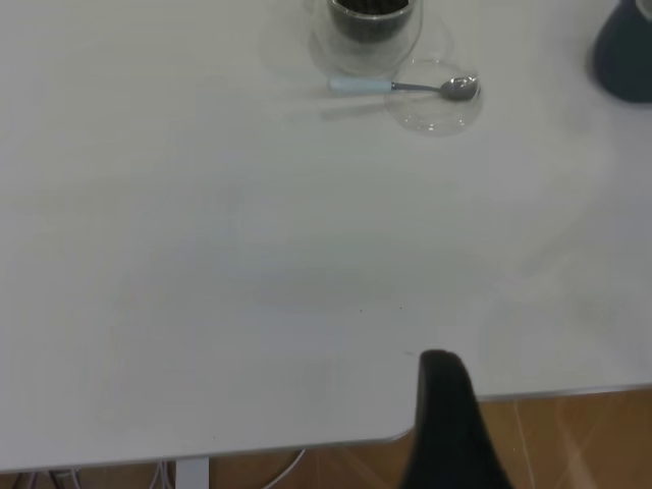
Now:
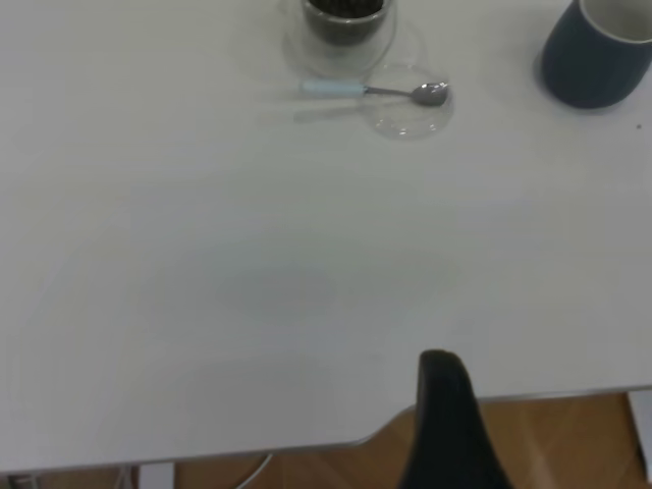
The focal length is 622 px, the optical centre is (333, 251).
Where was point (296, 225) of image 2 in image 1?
[325, 223]
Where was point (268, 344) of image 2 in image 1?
[299, 342]
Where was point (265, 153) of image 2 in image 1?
[293, 152]
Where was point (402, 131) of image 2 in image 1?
[430, 127]
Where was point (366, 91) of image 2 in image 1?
[393, 87]
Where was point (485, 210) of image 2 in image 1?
[516, 204]
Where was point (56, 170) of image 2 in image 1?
[90, 173]
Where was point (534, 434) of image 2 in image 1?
[570, 430]
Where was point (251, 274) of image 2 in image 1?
[281, 273]
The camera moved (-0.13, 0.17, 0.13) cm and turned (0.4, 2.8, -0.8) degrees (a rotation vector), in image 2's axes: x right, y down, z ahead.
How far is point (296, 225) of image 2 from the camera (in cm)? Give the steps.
Same point in image 1: (325, 223)
Lens distortion: small
Corrected for the turn = (325, 223) rotated by (-0.4, -2.8, 0.8) degrees = (295, 227)
Parallax in y = 227 - 225 = 2 px, too small to triangulate
Depth by eye ≈ 52.5 cm
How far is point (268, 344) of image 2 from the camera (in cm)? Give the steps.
Same point in image 1: (299, 342)
Lens distortion: small
Corrected for the turn = (299, 342) rotated by (-0.4, -2.8, 0.8) degrees = (267, 346)
Parallax in y = 346 - 344 = 2 px, too small to triangulate
Depth by eye ≈ 48.0 cm
